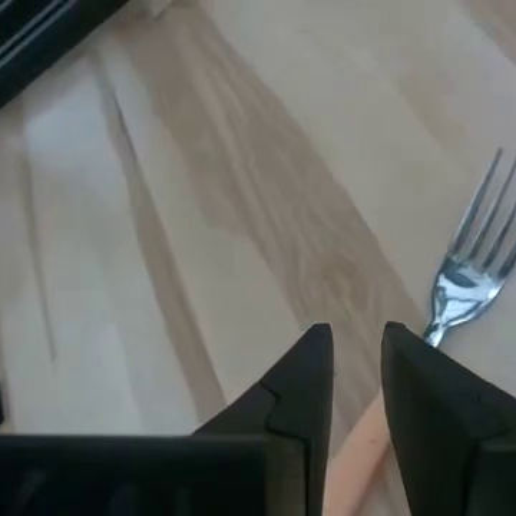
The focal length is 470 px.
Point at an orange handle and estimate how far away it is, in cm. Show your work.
Pixel: (356, 463)
Endpoints: (341, 447), (378, 465)
Size in pixels = sqrt((378 - 341)^2 + (465 - 447)^2) = 41 px
Physical size ≈ 1.5 cm
Distance from the camera = focal length * physical size / size in pixels = 470 * 1.5 / 41 = 17.2 cm
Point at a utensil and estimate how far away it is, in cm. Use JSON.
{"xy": [476, 265], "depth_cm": 17.4}
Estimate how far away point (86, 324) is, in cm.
24.1
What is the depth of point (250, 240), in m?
0.22
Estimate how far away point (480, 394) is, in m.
0.07
